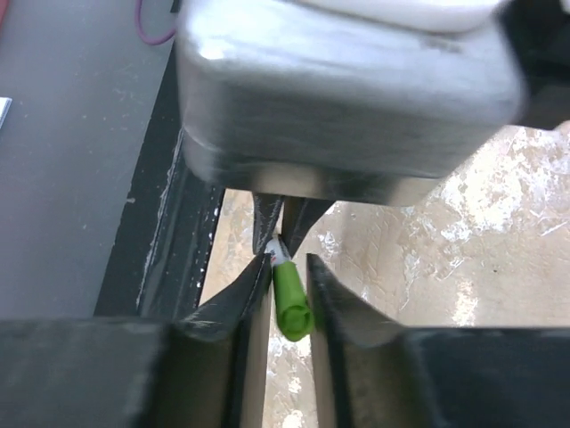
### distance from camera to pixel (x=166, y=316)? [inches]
13.1 in

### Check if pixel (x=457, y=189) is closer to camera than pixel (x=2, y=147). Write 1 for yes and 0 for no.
1

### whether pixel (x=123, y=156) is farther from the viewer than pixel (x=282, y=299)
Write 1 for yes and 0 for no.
1

